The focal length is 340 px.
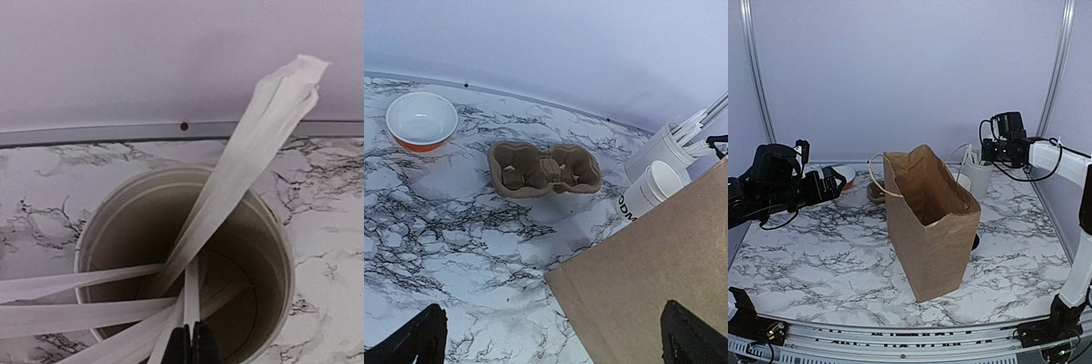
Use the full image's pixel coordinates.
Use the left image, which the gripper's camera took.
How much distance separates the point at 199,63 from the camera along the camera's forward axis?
32.1cm

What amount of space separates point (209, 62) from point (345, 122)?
0.613 ft

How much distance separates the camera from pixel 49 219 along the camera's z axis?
13.37 inches

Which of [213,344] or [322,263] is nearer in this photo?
[213,344]

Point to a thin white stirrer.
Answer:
(193, 296)

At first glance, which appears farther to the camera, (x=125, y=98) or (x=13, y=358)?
(x=125, y=98)

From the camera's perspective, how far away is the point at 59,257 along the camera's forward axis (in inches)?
12.57

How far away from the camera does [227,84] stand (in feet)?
1.130

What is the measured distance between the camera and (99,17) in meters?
0.272

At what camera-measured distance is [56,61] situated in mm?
316

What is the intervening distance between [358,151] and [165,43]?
0.776 ft

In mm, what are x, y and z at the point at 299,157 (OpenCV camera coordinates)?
(125, -25, 352)

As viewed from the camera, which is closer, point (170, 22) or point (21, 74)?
point (170, 22)

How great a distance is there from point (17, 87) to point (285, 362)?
15.20 inches

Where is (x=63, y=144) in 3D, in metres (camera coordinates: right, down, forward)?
(-0.138, -0.043, 0.385)

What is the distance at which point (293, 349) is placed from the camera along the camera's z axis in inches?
10.33

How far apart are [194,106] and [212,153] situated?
0.191 feet

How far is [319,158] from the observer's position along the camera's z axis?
0.349 metres
